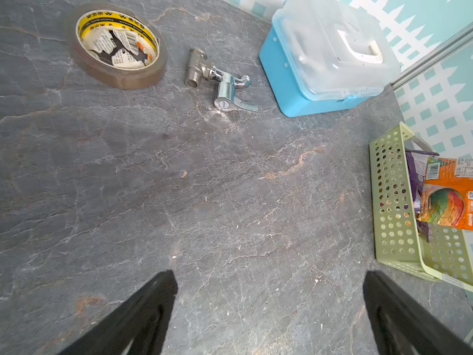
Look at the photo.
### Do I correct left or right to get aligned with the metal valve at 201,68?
Left

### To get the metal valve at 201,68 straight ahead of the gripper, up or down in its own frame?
Up

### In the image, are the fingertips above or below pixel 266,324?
Above

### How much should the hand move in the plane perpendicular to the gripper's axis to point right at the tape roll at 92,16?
20.4 cm left, 13.5 cm up

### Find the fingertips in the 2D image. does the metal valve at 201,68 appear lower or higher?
Higher

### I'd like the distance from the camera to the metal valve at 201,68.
Around 28.7 cm

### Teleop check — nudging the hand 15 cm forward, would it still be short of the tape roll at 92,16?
Yes

